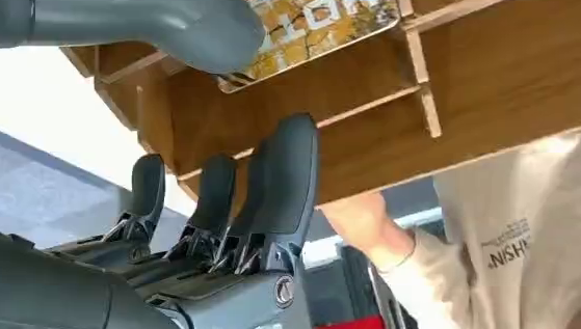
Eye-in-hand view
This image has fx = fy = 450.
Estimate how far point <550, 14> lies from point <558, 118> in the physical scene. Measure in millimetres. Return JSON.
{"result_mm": 45}
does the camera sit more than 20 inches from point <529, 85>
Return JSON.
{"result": false}
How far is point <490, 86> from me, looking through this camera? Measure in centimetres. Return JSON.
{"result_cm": 18.5}
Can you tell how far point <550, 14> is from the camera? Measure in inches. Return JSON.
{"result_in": 7.4}
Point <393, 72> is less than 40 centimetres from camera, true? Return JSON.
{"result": true}
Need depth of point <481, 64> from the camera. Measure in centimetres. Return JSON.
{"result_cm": 18.9}
